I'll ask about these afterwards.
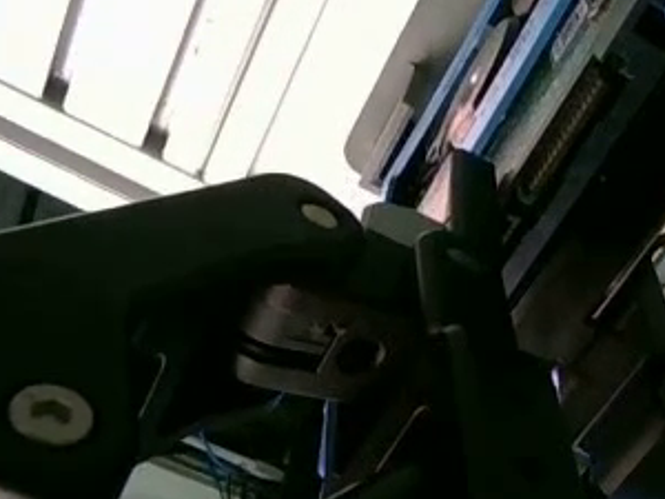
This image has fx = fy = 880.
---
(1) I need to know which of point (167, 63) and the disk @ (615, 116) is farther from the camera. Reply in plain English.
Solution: My answer is point (167, 63).
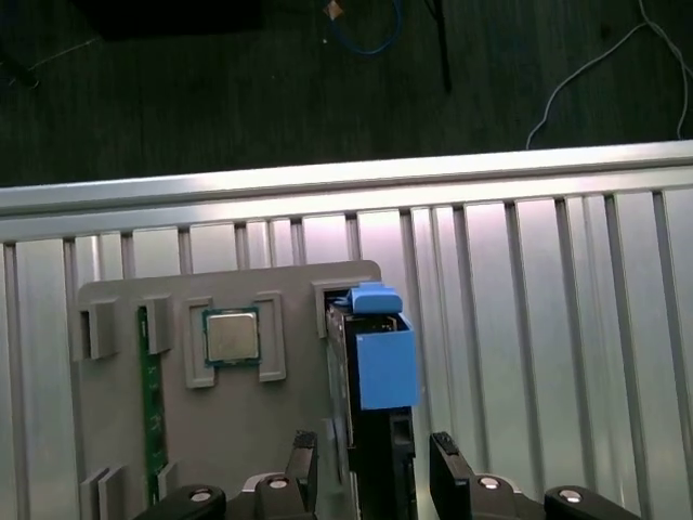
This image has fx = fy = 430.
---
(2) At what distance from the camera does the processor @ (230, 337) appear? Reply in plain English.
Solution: Maybe 279 millimeters.
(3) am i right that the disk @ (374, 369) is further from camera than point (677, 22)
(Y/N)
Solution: N
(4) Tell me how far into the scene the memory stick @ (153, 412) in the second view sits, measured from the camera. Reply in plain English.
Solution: Maybe 270 millimeters.
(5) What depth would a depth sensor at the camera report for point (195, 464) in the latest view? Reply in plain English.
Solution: About 286 millimeters from the camera.
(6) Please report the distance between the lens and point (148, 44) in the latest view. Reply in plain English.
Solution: Depth: 1110 millimeters.
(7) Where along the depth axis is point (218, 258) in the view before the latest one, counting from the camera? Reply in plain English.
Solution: The depth is 99 millimeters.
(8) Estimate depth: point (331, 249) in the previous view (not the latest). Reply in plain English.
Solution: Depth: 109 millimeters.
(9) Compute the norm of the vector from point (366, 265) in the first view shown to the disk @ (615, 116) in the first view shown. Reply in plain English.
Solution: Estimated: 45 millimeters.
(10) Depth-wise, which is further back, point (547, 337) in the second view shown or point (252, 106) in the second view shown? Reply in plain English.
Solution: Point (252, 106) in the second view shown is deeper.
